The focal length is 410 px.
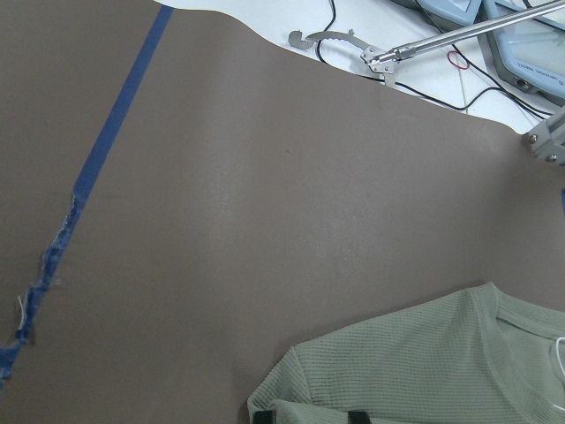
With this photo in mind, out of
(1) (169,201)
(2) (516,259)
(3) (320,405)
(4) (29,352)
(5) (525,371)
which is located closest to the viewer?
(4) (29,352)

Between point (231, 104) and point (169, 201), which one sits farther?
point (231, 104)

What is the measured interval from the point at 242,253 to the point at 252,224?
0.02 meters

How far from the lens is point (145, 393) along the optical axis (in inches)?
7.93

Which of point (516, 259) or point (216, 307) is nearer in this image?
point (216, 307)

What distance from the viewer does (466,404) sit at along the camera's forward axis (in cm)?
25.4

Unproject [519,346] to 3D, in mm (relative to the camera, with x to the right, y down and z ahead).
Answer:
(167, 93, 289)

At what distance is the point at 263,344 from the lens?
23.3cm

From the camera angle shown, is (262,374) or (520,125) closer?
(262,374)

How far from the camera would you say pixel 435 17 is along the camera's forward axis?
2.261ft

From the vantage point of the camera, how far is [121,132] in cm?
27.1

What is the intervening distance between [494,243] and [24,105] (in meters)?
0.35

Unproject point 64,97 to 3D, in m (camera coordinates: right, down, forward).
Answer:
(-0.143, -0.077, 0.270)

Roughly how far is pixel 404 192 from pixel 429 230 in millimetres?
36

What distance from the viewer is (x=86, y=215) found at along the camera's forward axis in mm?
235

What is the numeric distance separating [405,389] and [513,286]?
0.14 m

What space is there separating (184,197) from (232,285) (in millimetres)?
65

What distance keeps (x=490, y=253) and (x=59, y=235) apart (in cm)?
30.5

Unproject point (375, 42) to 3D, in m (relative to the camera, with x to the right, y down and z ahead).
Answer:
(0.139, -0.257, 0.615)

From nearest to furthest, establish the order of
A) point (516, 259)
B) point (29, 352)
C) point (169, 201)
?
point (29, 352), point (169, 201), point (516, 259)

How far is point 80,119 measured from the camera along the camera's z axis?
0.27m

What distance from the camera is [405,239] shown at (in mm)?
304

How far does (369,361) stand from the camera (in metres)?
0.25
